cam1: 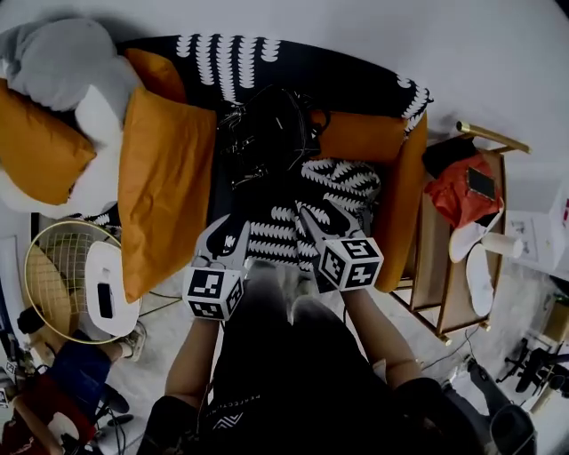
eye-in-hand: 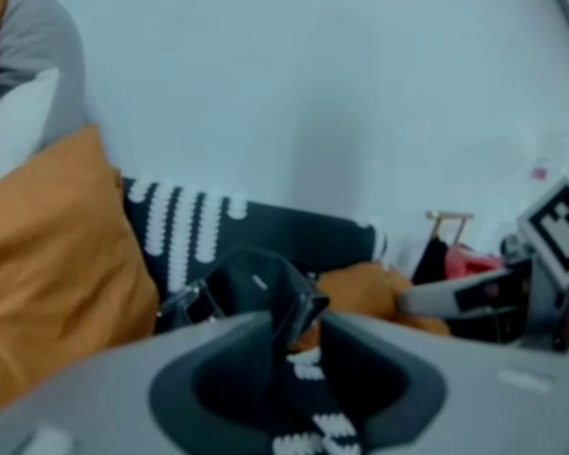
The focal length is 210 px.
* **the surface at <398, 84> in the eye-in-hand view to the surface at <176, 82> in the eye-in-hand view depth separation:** 7.6 centimeters.
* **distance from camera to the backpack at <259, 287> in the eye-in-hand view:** 40.8 centimeters.
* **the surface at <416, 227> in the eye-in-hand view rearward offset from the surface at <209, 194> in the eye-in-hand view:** 19.0 centimeters.
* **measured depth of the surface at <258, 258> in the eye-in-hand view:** 45.0 centimeters.
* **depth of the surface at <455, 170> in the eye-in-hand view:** 64.6 centimeters.
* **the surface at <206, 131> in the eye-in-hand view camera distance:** 47.5 centimeters.
